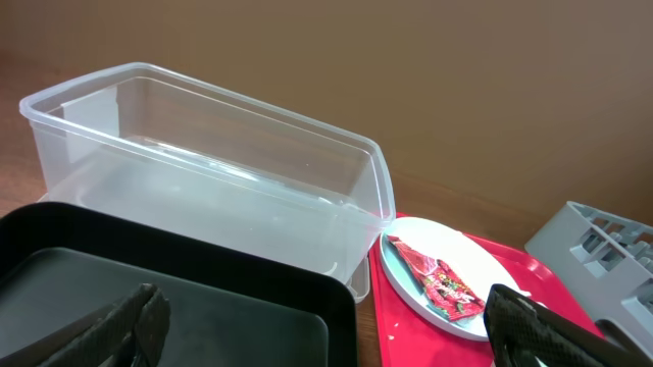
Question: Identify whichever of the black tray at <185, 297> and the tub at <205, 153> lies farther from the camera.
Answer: tub

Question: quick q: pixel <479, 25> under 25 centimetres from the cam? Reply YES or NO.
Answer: NO.

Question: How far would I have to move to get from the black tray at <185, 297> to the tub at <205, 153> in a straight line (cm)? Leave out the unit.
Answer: 22.1

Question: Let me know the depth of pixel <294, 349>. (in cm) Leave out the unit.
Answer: 26.4

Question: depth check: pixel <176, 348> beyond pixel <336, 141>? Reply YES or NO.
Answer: NO.

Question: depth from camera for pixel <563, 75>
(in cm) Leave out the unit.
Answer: 56.7

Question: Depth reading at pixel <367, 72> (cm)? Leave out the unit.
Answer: 56.0

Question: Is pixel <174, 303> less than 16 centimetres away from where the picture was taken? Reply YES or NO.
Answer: NO.

